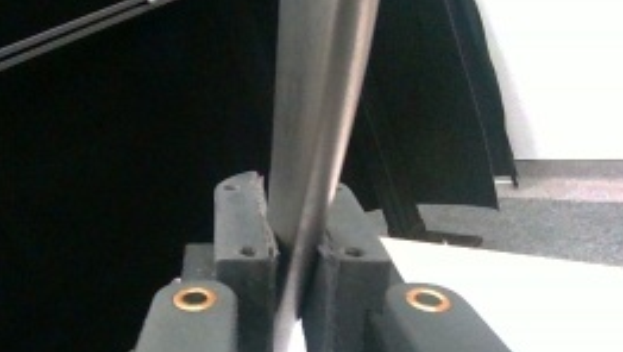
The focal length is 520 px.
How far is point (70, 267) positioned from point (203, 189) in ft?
1.316

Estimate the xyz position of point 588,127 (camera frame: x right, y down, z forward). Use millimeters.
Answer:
(887, -157, 1825)

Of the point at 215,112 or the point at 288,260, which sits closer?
the point at 288,260

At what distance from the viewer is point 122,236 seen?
123.2cm

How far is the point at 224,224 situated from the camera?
0.288ft

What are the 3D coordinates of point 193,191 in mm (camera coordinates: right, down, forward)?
(-317, 41, 1359)

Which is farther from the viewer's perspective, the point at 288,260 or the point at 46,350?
the point at 46,350

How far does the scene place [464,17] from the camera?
181.8cm

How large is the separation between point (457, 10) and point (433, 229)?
2.446 ft

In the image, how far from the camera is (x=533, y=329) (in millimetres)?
427

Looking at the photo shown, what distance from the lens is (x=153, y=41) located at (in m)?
1.255

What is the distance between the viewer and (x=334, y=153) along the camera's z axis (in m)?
0.076

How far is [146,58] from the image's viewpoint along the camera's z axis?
124.6 cm

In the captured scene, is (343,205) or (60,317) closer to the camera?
(343,205)

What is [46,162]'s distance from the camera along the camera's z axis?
1105 millimetres

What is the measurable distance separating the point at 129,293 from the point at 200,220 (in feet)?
0.890

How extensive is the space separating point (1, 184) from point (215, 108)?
575 millimetres
